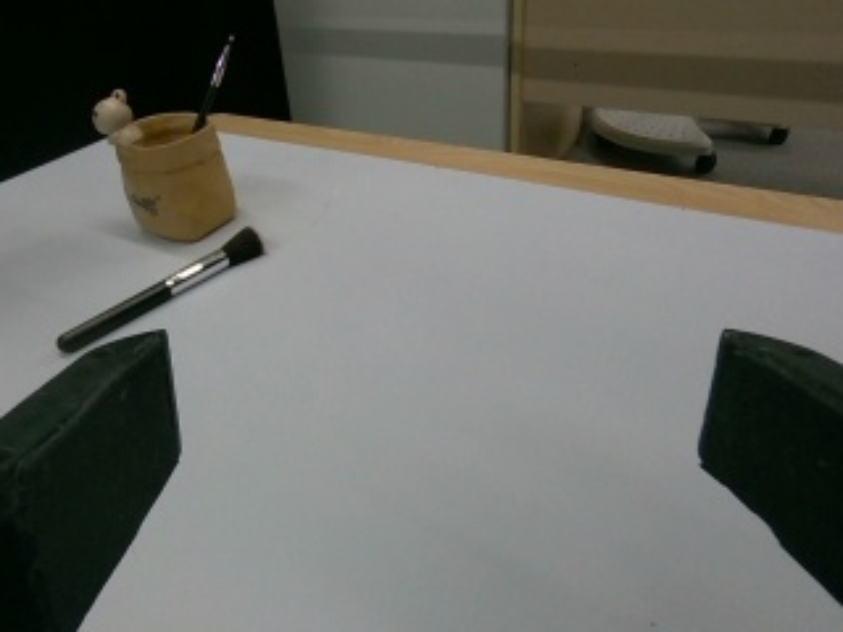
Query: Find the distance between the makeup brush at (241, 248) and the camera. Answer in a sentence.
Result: The distance between the lens and the makeup brush at (241, 248) is 39.8 cm.
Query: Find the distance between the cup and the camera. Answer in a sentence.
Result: The distance between the lens and the cup is 41.1 cm.
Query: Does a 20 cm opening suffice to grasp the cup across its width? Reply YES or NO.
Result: YES.
